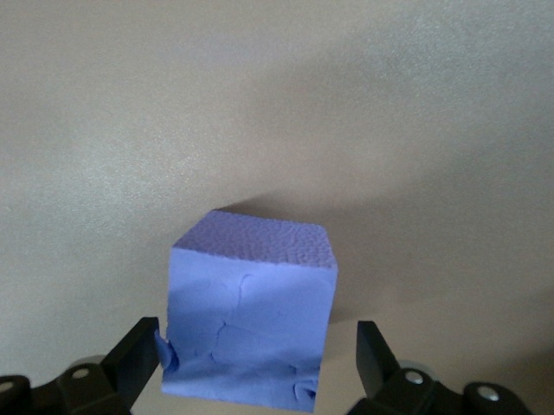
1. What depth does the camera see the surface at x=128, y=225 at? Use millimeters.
176 millimeters
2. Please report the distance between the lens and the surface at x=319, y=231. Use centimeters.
16.1 centimeters
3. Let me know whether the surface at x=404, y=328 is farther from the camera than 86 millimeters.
Yep
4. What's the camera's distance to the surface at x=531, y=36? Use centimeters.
14.8 centimeters
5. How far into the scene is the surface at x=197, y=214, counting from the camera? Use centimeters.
17.3 centimeters
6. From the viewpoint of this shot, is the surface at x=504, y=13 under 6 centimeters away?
Nope
